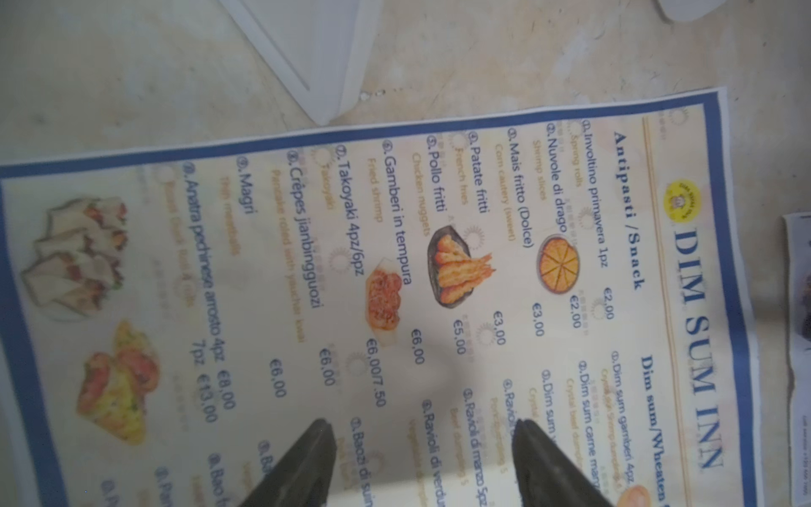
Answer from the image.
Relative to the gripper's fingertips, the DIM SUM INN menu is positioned 0.5 cm right, 3.6 cm up and 3.0 cm forward.
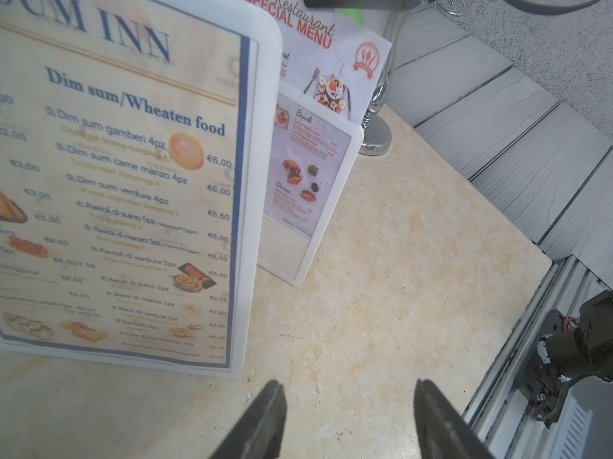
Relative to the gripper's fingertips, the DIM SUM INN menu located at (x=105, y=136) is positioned 12.8 cm left, 7.4 cm up and 8.5 cm forward.
